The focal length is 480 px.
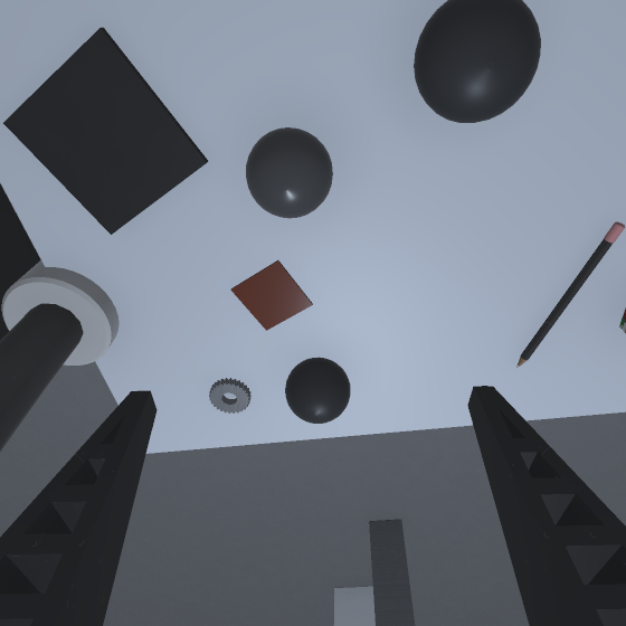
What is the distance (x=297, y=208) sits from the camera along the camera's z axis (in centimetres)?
29.9

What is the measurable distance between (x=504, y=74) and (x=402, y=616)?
1753 mm

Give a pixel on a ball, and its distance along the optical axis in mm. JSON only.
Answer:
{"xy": [288, 172], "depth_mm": 283}

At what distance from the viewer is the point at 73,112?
0.32 m

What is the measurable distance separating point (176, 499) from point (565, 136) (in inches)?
74.42

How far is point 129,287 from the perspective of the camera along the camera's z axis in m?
0.40

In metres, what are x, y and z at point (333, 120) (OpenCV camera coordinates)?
(0.014, -0.129, 0.318)

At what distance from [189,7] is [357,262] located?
7.93 inches

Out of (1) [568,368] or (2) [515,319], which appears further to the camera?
(1) [568,368]

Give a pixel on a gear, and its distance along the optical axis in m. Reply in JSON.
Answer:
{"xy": [233, 389], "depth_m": 0.444}

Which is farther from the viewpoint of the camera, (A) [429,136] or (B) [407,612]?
(B) [407,612]

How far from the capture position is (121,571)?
2.17 m

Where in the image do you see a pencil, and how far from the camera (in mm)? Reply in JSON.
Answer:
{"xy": [572, 291], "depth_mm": 373}

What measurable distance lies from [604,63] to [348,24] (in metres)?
0.16

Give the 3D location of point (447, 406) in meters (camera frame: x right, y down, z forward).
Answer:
(0.129, 0.089, 0.454)

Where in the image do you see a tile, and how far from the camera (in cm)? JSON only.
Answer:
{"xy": [272, 295], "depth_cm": 39.2}

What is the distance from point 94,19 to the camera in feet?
0.96

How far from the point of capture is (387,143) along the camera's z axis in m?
0.33

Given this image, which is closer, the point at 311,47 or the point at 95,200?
the point at 311,47

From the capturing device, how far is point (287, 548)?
2.01m

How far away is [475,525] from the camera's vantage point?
1.87 metres
